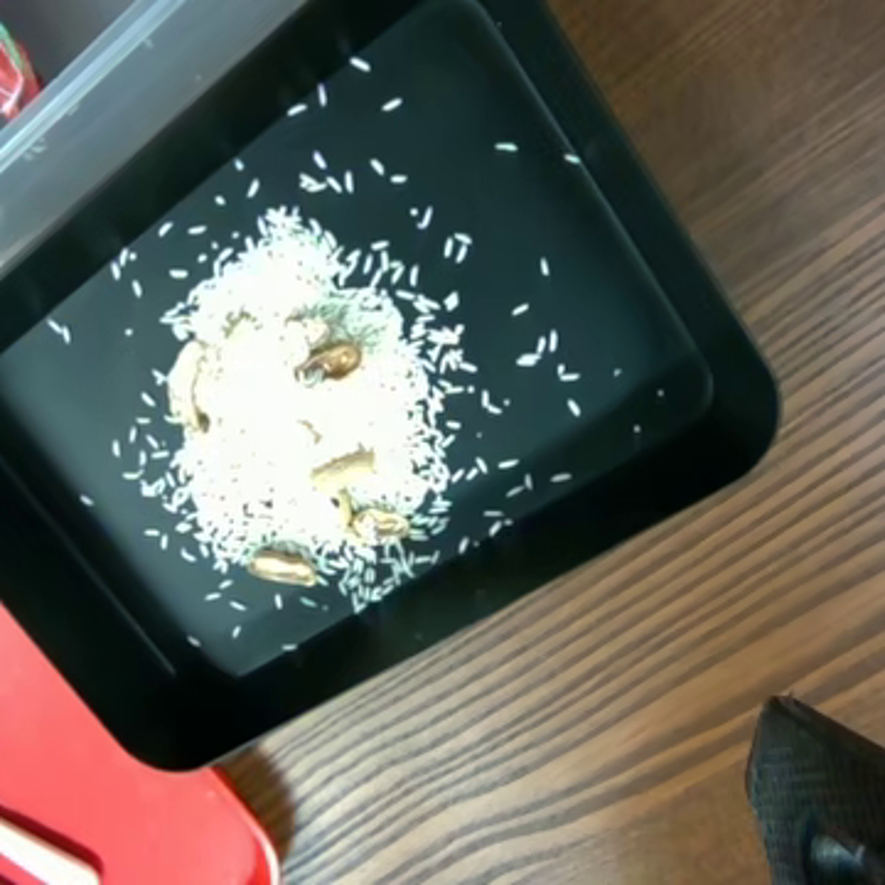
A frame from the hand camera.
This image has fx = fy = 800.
Question: How far apart sideways are the gripper tips and the red tray located at (163, 827), and in what direction in cm?
Answer: left: 10

Question: Say whether I should move up or down, in my camera's view, to point at the red tray located at (163, 827).
Answer: down

Question: depth from camera for the red tray located at (163, 827)
Answer in cm.
Answer: 37

